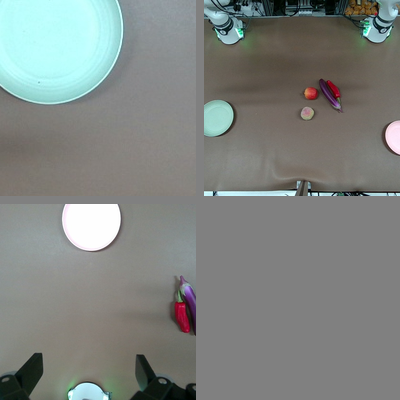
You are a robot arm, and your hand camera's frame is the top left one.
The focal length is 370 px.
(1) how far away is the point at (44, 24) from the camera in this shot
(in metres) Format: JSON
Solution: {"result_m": 0.570}
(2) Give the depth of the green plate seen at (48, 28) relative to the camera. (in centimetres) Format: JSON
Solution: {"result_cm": 57.1}
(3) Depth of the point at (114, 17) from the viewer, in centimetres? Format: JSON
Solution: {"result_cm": 56.6}
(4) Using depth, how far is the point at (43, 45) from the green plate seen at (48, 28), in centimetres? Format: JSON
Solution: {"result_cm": 2.8}
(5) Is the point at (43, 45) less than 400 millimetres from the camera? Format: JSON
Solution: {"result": false}
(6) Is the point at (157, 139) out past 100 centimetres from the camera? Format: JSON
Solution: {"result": false}
